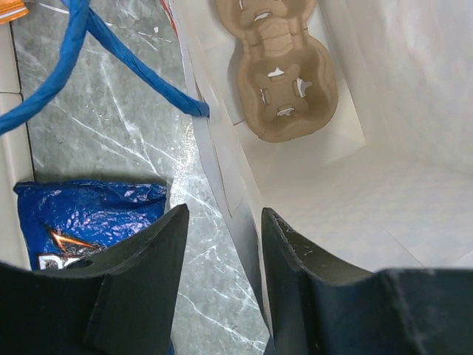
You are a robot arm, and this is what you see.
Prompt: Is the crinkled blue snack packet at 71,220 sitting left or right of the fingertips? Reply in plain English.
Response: I'd say left.

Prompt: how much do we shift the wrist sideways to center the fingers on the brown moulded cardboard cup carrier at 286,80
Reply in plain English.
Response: Estimate: 2.3 inches right.

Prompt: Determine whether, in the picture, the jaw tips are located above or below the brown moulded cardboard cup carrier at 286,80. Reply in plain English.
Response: The jaw tips appear below the brown moulded cardboard cup carrier at 286,80 in the picture.

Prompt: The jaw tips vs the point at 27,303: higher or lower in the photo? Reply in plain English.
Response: In the photo, the jaw tips appear higher than the point at 27,303.

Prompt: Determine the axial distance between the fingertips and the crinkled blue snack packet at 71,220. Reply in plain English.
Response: Roughly 4.0 inches.

